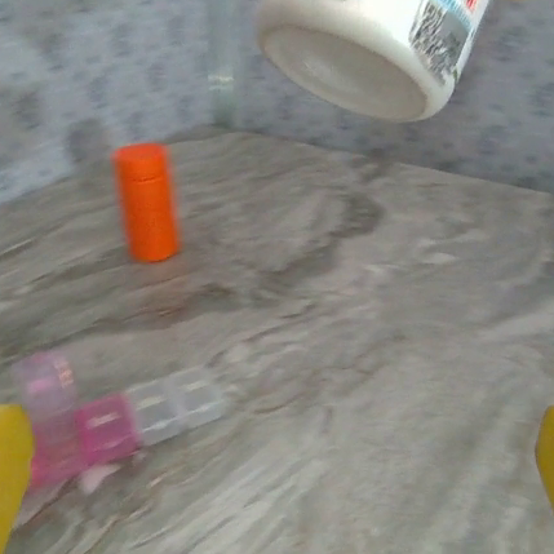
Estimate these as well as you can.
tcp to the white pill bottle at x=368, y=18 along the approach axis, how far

3.5 centimeters.

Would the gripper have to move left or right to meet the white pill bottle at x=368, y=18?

Right.

